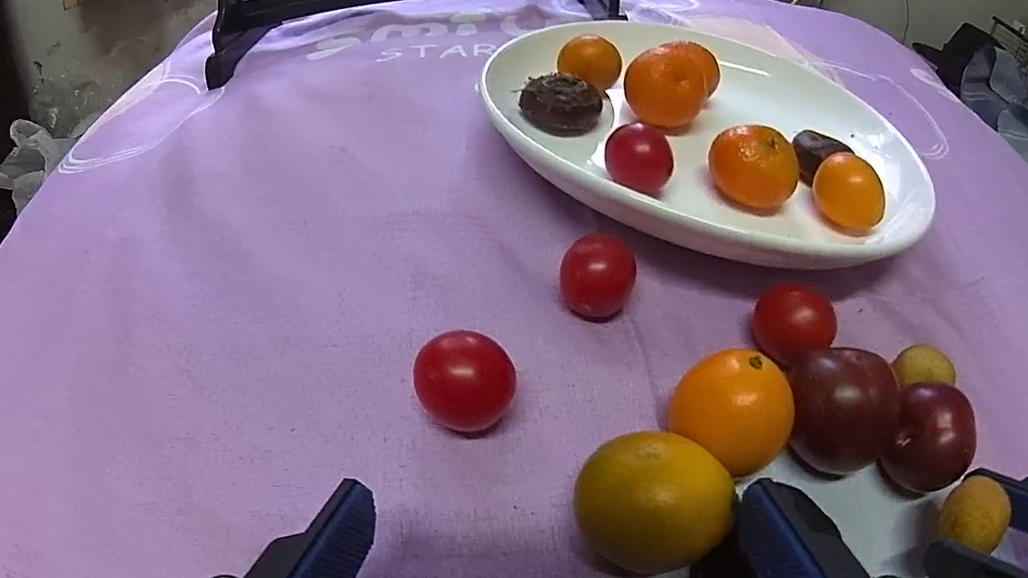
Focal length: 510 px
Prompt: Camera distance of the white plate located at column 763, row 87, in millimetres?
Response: The camera is 303 millimetres from the white plate located at column 763, row 87.

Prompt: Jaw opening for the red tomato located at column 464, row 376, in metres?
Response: 0.030 metres wide.

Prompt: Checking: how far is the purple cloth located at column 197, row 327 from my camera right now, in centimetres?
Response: Around 16.9 centimetres.

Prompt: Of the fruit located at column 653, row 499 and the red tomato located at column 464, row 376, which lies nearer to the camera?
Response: The fruit, by the look of it.

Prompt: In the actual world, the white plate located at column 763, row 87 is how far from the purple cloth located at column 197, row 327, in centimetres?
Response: The distance is about 36.5 centimetres.

